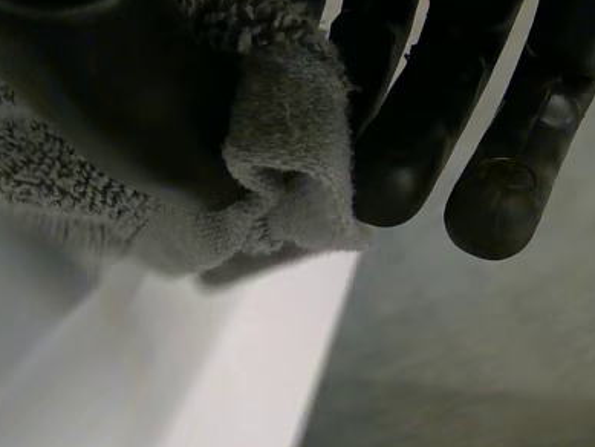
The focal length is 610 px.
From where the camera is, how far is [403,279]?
0.786 m

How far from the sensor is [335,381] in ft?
3.007

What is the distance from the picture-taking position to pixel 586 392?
798 millimetres

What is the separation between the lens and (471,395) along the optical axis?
857 millimetres

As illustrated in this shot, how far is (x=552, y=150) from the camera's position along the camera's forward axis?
0.115 m

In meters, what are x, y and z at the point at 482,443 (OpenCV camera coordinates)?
(0.284, 0.336, 0.901)

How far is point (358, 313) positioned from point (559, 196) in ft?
0.997

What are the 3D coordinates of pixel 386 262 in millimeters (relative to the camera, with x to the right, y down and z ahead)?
(115, 51, 780)

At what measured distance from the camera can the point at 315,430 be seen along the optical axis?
98.6 cm

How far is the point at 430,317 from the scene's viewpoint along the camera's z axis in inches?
31.73

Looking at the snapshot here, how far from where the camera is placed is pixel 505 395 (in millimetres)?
840

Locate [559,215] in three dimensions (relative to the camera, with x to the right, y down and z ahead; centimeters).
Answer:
(29.9, -0.9, 68.7)

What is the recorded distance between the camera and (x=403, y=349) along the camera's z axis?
849mm
